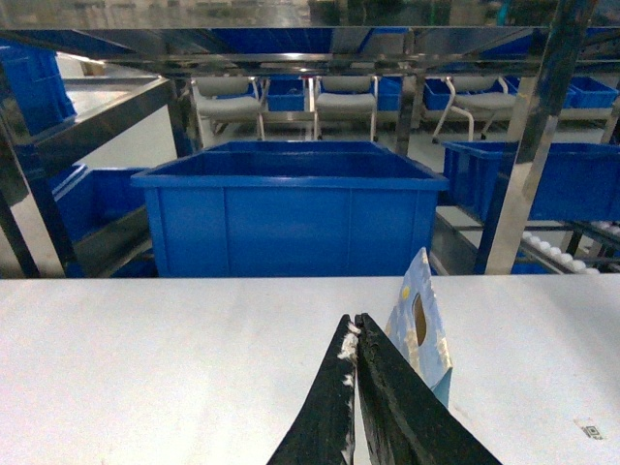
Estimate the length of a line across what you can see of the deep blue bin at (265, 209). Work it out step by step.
Physical size ≈ 43.5 cm
Endpoints: (147, 209), (434, 209)
Apparent size = 434 - 147 = 287 px
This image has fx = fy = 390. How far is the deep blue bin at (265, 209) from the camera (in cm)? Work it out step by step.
Distance from the camera = focal length * physical size / apparent size = 390 * 43.5 / 287 = 59.1 cm
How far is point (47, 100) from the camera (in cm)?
72.0
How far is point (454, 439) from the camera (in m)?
0.062
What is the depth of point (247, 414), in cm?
36.7
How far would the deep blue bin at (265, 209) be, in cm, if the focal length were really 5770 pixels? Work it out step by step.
Distance from the camera = focal length * physical size / apparent size = 5770 * 43.5 / 287 = 874.5 cm
